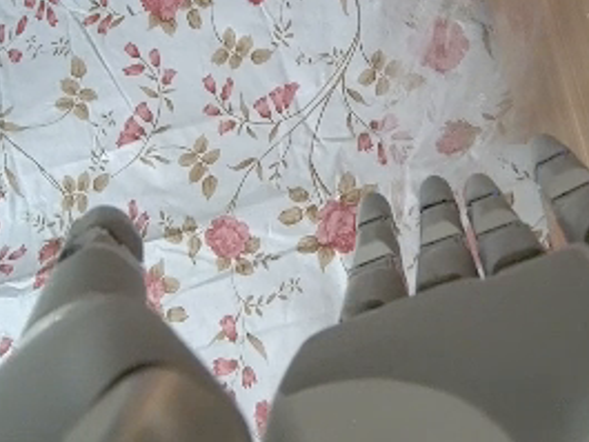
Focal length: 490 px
> Camera-wise, the point at (x=238, y=16) or the point at (x=563, y=61), which is closer?
The point at (x=563, y=61).
> How far is the point at (x=367, y=52) away from the point at (x=187, y=89)? Answer in centimetres. Don't use digits.
Twenty-two centimetres.
> How far from the point at (x=238, y=16) is the point at (x=110, y=167)? Answer in centimetres. Don't use digits.
Twenty-three centimetres.
> From the viewpoint of this shot, is the point at (x=110, y=167) under 110 centimetres away? Write 1 for yes and 0 for no.
1
> So how far is the point at (x=172, y=101) from the point at (x=563, y=61)? Answer in centimetres. Don't use digits.
Forty-five centimetres.
> How far off is the point at (x=223, y=201) from whoever took this picture? Answer in centimetres. Don't use digits.
Fifty-eight centimetres.
> How far is the point at (x=367, y=52) from where the picture was taken? Answer in centimetres. Don't use digits.
Fifty-three centimetres.
